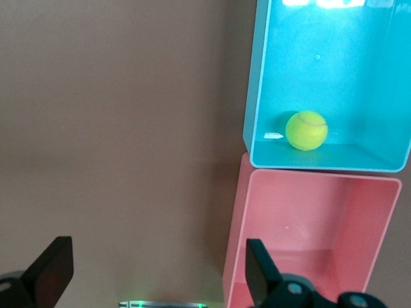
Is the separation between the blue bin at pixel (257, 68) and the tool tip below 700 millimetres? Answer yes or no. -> yes
